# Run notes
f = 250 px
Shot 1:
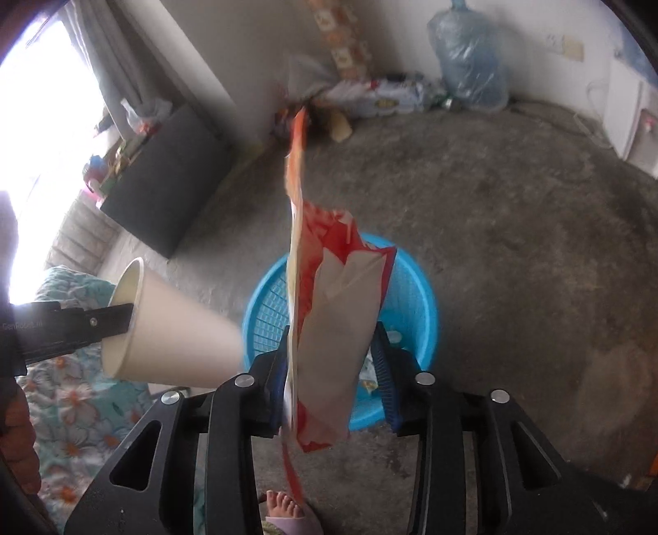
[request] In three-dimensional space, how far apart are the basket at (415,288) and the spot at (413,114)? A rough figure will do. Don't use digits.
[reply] Seven hundred ninety-six millimetres
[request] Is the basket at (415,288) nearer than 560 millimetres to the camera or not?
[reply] Yes
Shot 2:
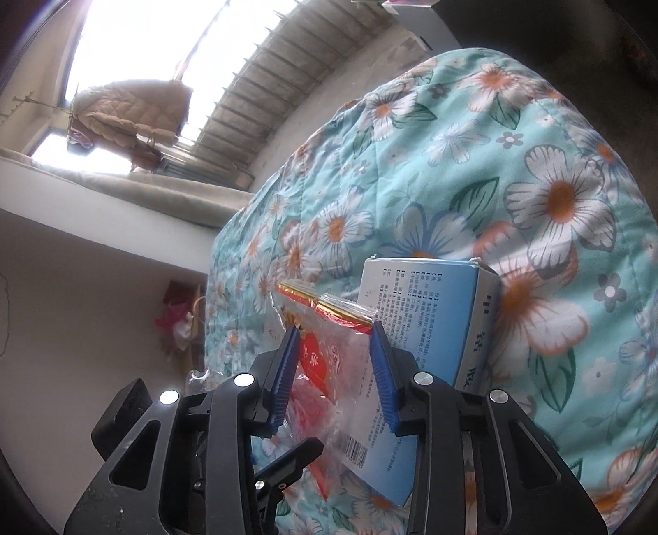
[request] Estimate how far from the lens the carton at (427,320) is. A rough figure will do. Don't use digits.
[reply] Ninety-six millimetres
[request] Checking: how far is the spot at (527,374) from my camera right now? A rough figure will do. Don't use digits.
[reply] Seventy millimetres
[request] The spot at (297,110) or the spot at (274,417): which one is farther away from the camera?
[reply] The spot at (297,110)
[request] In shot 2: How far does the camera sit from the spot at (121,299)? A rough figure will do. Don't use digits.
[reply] Nine hundred seventy-six millimetres
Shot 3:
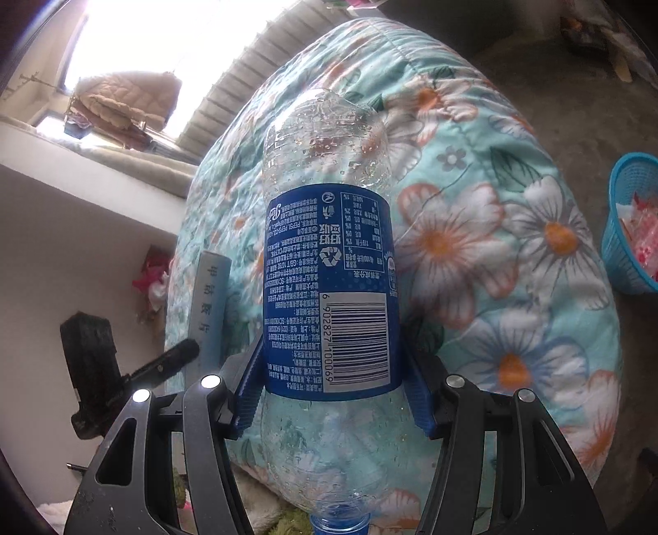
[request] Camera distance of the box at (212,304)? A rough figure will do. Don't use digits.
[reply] Two hundred seven millimetres
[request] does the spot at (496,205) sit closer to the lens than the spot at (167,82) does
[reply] Yes
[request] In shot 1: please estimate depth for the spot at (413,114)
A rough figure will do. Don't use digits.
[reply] Seven hundred seventy-four millimetres
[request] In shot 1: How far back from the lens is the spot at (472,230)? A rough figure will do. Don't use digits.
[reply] Four hundred ninety-two millimetres
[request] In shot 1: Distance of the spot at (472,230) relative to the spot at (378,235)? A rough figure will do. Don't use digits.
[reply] Two hundred eighteen millimetres
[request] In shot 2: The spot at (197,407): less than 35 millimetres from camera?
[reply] No
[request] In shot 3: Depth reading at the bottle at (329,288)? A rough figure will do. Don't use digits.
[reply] Eighty-four millimetres
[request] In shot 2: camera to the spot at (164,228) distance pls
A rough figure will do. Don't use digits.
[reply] One thousand forty-nine millimetres
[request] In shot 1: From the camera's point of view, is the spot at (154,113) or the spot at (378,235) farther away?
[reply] The spot at (154,113)
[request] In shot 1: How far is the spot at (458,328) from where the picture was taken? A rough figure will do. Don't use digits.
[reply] Four hundred seventeen millimetres
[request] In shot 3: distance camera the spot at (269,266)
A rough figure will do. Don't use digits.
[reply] Ninety-five millimetres
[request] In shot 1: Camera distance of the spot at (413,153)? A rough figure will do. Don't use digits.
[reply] Six hundred seventy-two millimetres
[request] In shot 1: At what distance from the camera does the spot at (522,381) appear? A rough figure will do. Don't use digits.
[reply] Three hundred twenty-two millimetres
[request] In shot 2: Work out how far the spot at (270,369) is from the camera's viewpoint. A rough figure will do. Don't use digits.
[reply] Eighty-five millimetres
